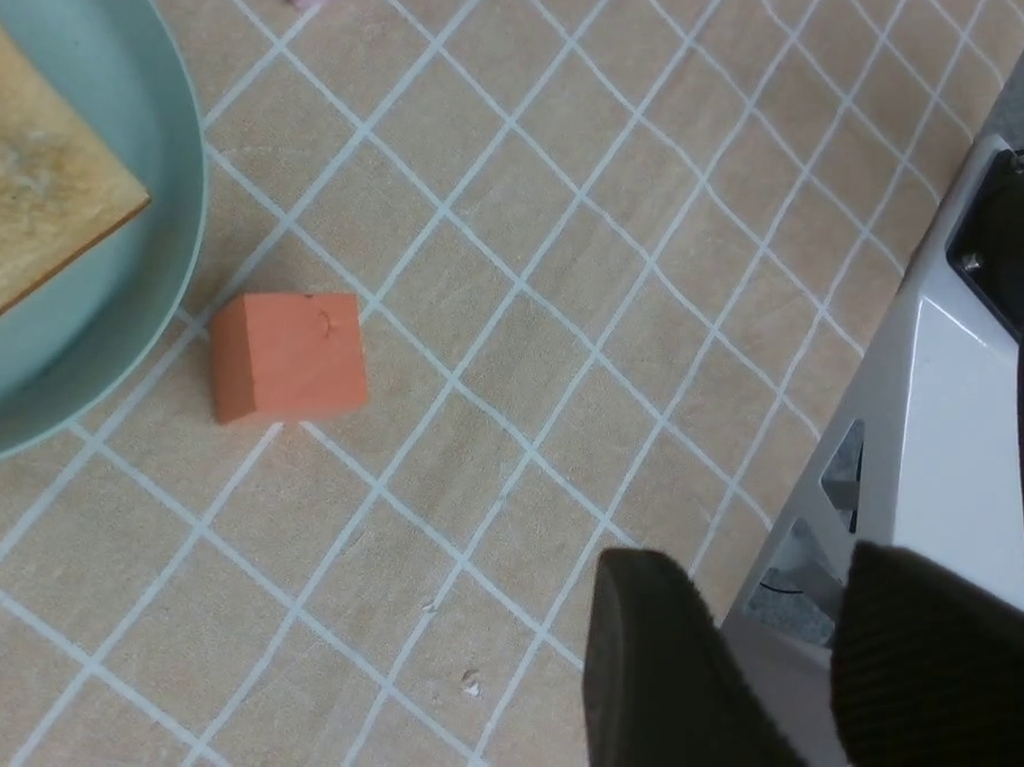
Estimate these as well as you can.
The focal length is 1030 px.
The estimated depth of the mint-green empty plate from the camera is 0.316 m.
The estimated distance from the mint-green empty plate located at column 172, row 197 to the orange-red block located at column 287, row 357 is 0.064 m.
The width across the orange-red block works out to 0.047 m.
